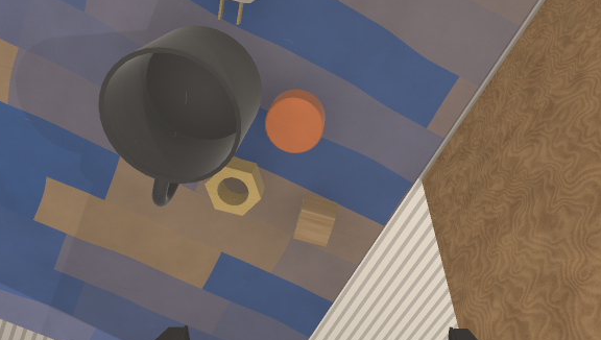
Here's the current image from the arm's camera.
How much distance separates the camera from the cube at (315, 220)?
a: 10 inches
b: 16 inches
b
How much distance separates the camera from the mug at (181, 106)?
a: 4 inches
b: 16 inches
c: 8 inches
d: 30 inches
b
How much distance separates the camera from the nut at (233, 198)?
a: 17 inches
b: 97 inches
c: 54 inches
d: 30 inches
a
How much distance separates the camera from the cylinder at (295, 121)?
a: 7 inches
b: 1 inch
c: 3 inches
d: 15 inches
d
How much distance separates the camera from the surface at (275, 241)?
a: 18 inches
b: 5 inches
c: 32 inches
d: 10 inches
a
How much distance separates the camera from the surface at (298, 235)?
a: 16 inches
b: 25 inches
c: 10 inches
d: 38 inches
a
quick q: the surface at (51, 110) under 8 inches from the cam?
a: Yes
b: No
b
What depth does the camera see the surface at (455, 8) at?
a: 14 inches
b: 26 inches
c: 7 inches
a
